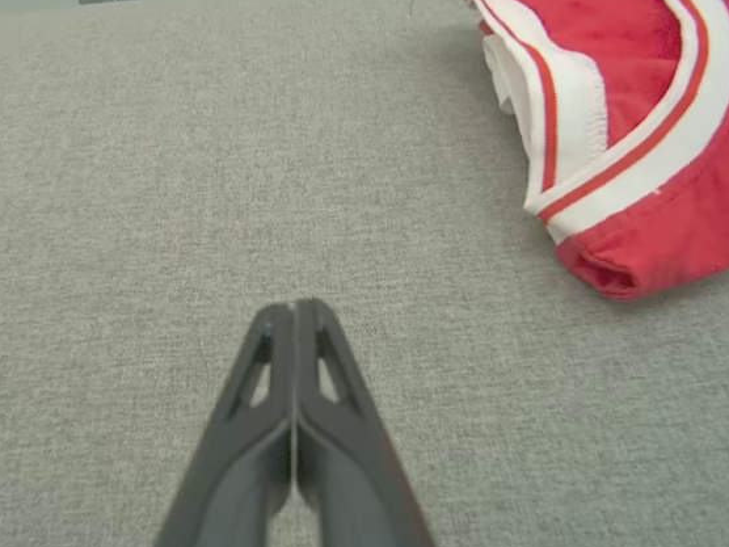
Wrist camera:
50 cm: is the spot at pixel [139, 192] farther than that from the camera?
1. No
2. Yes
1.
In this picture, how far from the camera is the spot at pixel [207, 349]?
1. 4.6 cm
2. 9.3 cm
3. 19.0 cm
3.
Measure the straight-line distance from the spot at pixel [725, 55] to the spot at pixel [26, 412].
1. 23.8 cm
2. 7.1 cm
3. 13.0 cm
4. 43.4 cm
1.
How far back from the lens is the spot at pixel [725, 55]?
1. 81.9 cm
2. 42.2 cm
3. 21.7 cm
3.
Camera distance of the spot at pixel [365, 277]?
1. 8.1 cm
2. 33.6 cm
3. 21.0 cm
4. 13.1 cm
3.
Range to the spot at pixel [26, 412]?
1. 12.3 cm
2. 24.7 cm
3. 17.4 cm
3.
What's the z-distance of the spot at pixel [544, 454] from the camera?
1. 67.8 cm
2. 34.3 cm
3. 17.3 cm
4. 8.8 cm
3.
